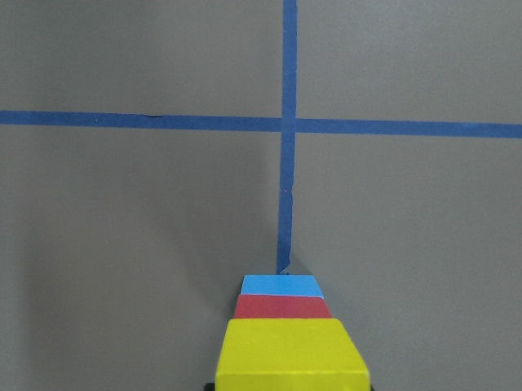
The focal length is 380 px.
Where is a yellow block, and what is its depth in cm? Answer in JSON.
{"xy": [269, 354], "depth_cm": 14.3}
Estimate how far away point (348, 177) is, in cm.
27.0
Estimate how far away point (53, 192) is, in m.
0.27
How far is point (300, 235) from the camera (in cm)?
27.3
